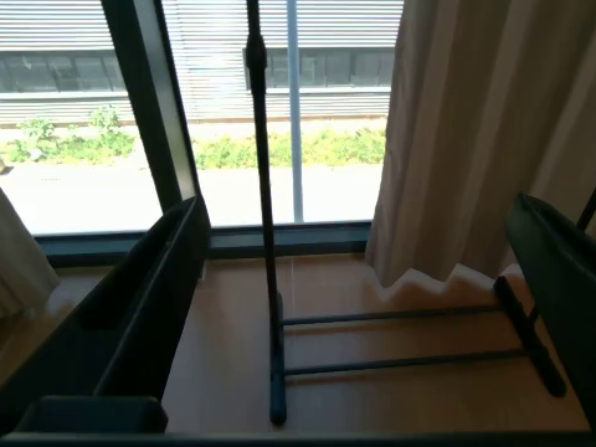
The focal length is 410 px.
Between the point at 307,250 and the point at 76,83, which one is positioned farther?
the point at 307,250

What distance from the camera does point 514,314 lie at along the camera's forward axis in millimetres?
1254

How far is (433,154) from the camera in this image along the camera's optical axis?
3.558 feet

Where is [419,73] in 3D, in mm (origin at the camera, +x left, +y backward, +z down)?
(-278, -914, -343)

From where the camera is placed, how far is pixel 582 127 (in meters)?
1.022

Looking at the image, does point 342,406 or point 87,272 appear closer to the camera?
point 342,406

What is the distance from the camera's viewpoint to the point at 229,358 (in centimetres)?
119.8

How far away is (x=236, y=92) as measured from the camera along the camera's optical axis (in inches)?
47.34

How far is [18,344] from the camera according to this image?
125.6cm

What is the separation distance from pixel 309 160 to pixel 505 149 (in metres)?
0.603

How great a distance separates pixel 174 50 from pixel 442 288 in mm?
1110

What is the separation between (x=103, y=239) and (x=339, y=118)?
3.057ft

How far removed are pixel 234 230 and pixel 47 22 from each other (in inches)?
31.40

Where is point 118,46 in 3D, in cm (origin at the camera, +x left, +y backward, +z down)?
(39.5, -93.1, -39.2)

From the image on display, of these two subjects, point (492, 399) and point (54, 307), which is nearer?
point (492, 399)

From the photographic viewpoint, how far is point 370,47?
1124 mm

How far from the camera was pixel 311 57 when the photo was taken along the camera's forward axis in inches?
44.88

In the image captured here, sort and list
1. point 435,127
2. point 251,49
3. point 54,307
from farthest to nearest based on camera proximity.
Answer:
point 54,307 → point 435,127 → point 251,49

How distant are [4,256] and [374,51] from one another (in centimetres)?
116.7

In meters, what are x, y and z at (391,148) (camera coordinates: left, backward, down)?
(-0.250, -1.071, -0.200)

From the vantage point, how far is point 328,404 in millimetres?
1086

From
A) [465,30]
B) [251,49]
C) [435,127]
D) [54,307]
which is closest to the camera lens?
[251,49]

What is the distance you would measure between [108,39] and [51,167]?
0.479m
